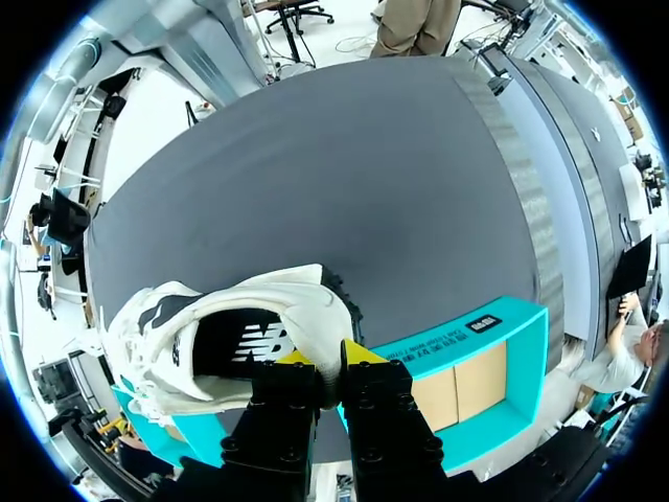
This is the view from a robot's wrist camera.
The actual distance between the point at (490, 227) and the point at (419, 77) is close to 406 mm.
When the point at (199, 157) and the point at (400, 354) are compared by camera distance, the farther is the point at (199, 157).
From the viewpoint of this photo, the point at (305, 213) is 407 mm away.
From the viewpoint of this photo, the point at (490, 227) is 371 mm away.
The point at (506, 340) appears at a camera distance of 354 mm.
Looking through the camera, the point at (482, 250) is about 372 mm away.
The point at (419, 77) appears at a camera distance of 389 mm.
